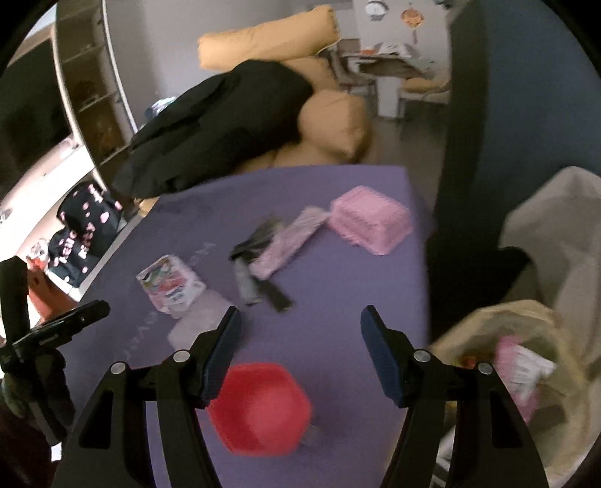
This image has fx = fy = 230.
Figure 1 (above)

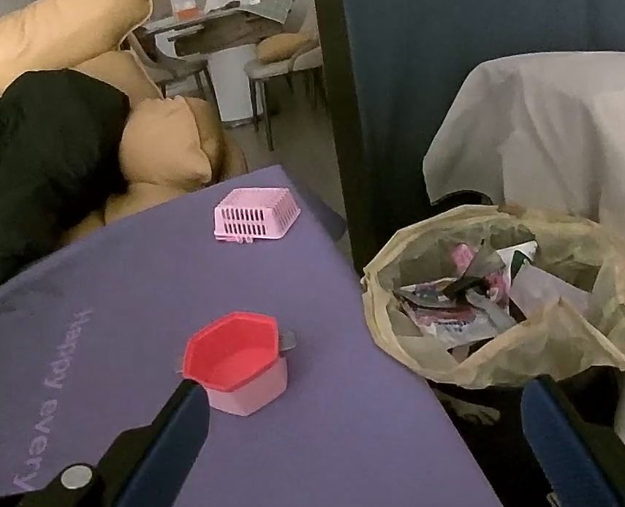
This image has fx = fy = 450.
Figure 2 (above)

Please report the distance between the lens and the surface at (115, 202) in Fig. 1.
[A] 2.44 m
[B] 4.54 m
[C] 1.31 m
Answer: C
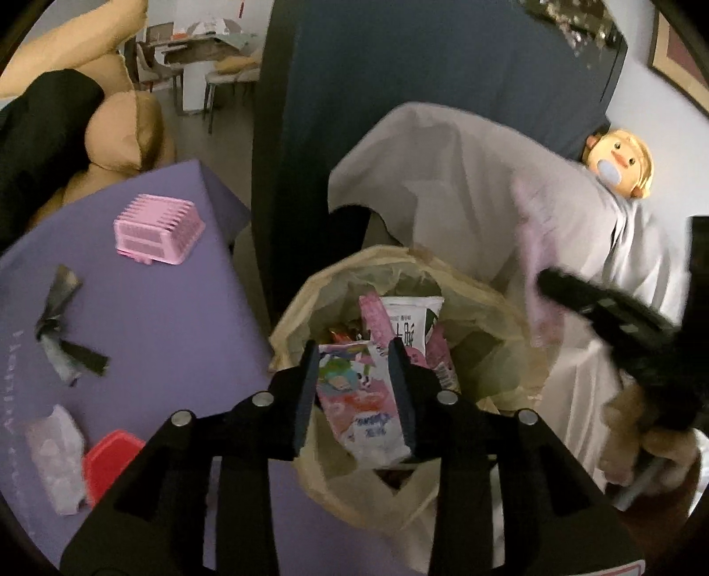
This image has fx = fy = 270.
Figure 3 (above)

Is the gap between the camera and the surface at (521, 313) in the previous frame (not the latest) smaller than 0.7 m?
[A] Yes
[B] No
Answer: A
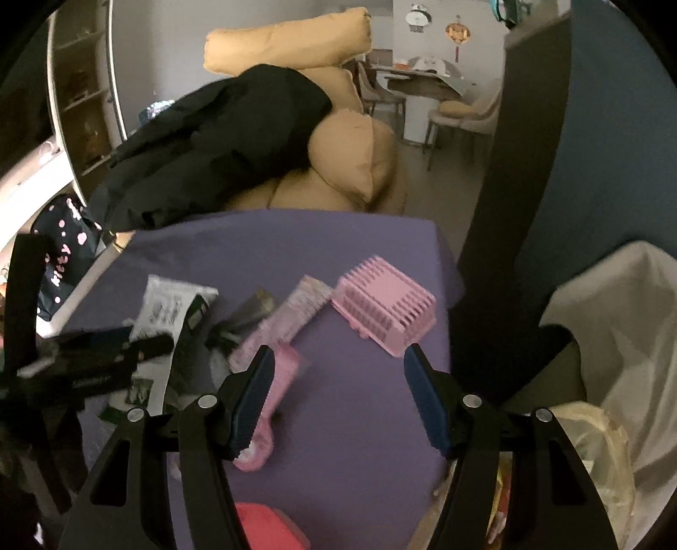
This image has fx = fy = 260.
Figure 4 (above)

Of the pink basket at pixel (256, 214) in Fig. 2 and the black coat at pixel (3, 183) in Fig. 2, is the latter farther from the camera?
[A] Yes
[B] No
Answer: A
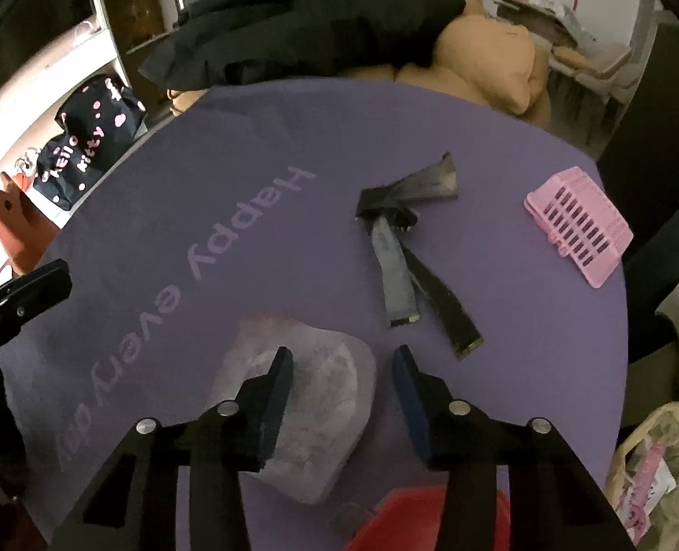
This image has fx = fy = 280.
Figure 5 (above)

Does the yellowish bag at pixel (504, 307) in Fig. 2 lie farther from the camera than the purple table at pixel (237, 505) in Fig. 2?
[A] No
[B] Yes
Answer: B
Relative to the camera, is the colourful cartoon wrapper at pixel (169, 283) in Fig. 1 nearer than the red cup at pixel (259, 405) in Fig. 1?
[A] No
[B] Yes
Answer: A
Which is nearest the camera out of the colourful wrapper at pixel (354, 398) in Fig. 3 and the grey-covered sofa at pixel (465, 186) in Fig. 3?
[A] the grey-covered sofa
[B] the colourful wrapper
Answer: B
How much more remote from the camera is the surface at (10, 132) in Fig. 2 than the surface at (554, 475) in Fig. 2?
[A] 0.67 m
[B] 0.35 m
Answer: A
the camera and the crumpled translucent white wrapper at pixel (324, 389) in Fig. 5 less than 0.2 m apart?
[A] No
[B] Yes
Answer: B
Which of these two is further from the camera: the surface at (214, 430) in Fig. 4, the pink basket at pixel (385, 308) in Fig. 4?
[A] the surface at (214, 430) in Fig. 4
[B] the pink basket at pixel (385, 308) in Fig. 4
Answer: B
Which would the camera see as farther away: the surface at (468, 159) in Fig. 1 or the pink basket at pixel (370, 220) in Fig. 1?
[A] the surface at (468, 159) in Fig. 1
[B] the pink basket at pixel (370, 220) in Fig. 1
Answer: A
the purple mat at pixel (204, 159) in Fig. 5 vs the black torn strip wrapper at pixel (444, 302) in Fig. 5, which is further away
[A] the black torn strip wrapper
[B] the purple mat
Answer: B
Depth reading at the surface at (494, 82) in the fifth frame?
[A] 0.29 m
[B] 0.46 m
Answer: A
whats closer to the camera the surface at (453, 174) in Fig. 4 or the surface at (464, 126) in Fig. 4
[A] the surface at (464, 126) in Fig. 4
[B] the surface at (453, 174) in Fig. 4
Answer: A
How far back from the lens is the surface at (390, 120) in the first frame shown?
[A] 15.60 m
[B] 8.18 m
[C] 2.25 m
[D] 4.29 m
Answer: C
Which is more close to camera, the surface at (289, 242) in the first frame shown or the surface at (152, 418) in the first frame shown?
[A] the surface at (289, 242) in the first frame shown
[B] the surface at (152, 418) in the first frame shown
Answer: B
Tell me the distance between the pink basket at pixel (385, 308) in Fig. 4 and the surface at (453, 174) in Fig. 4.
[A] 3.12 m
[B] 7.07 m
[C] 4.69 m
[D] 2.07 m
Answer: D
